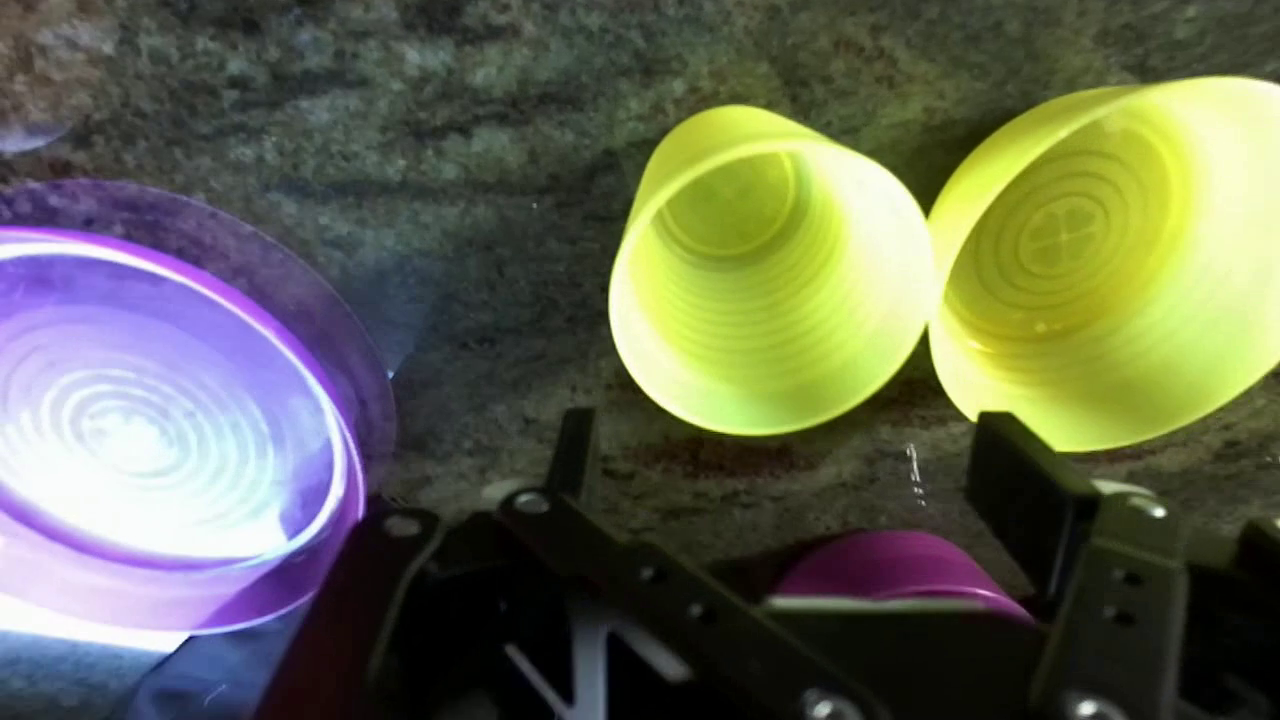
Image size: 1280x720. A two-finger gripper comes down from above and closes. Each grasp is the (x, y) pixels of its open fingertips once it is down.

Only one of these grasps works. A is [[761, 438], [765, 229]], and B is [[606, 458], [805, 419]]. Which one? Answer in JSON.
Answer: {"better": "A", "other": "slips"}

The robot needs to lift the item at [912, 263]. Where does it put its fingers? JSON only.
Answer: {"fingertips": [[628, 287], [875, 156]]}

